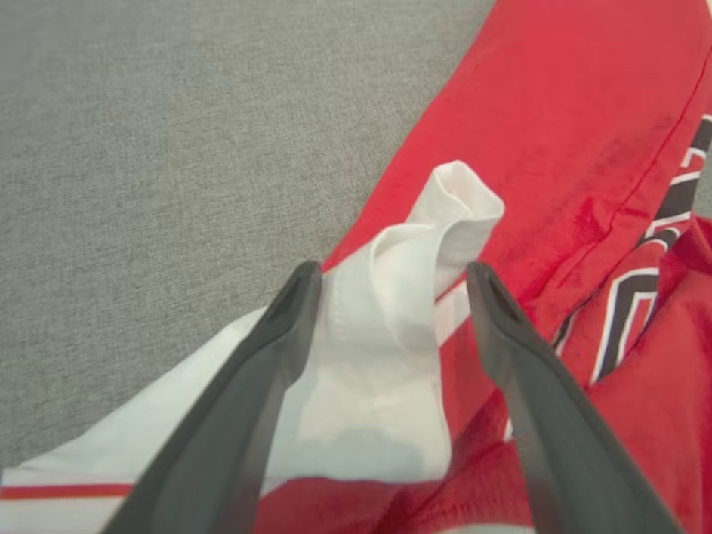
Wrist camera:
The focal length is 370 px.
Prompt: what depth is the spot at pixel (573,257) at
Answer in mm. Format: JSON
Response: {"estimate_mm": 123}

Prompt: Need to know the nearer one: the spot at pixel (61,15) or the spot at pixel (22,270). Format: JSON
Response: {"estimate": "spot at pixel (22,270)"}

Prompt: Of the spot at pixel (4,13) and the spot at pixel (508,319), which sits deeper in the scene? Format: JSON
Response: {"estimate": "spot at pixel (4,13)"}

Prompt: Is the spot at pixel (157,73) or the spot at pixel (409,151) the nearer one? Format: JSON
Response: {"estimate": "spot at pixel (409,151)"}

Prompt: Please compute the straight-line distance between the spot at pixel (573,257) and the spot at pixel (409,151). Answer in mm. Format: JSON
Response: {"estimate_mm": 75}

